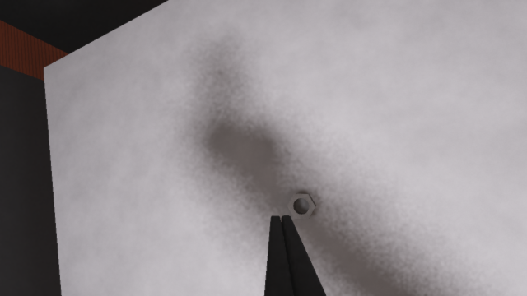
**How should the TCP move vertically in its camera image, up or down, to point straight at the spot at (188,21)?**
up

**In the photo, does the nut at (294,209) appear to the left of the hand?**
no

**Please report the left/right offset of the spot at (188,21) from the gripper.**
left by 14.8 cm

